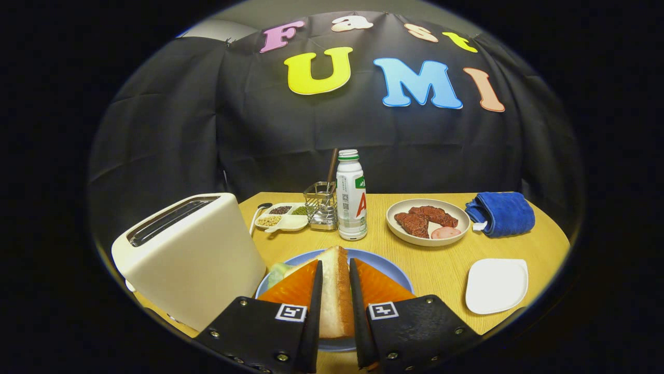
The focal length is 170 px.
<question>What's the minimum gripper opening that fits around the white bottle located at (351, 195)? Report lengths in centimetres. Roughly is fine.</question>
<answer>5</answer>
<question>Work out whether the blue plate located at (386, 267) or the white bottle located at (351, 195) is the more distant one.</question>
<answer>white bottle</answer>
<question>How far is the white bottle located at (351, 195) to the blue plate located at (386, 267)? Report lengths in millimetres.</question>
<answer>161</answer>
